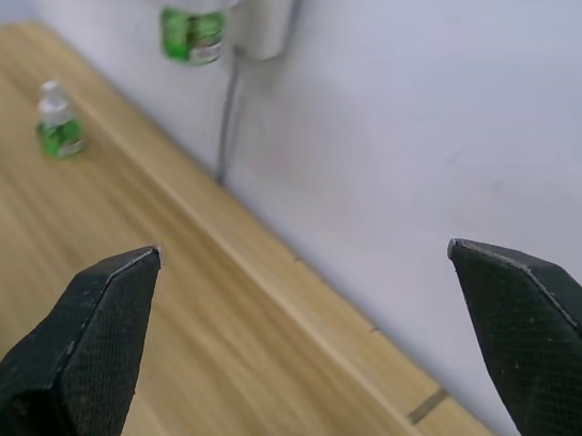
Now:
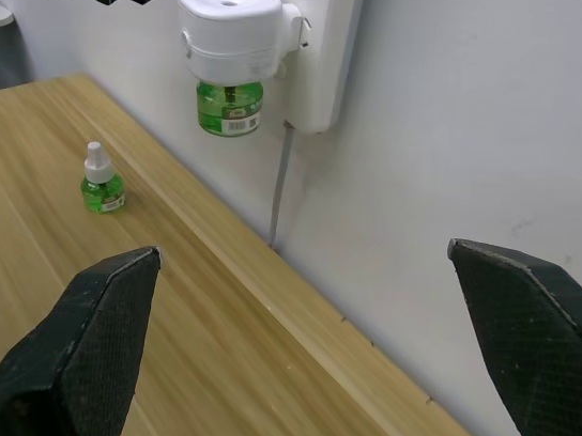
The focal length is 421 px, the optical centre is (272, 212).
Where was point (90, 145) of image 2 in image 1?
[45, 85]
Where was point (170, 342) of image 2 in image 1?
hidden
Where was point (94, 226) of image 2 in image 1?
[50, 169]
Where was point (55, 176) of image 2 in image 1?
[7, 121]
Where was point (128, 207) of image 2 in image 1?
[85, 151]
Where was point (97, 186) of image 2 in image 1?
[54, 129]
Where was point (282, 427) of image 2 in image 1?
[235, 353]
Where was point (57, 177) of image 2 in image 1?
[10, 122]
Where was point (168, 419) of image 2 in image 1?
hidden
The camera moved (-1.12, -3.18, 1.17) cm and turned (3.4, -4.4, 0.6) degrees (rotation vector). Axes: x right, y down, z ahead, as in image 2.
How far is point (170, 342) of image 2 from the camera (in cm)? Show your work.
In image 1: hidden, so can't triangulate
Depth by eye ≈ 37.3 cm
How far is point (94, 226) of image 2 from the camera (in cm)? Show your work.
In image 1: (50, 169)
Lens distortion: small
With the camera's turn undone = (50, 169) rotated by (-3.4, 4.4, -0.6) degrees = (90, 197)
Disparity in y = 197 - 226 = -29 px
Pixels from centre = 197 - 212 = -15 px
Depth = (focal length × move down - pixels from centre × move ahead) / disparity = (421 × (-3.18) - (-15) × 1.17) / (-29) = (-1338.78 - (-17.55)) / (-29) = -1321.23 / (-29) = 45.6 cm
